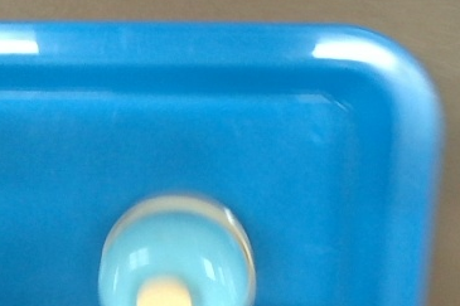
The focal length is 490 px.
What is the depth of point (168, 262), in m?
0.17
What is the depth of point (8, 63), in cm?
16.7
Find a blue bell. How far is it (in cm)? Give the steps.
Position in the image: (178, 294)
Endpoints: (98, 278), (255, 278)
Size in the image = 255 - 98 = 157 px
True size: about 5.8 cm
Depth = focal length * true size / size in the image = 490 * 5.8 / 157 = 18.1 cm
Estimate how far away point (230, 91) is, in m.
0.19
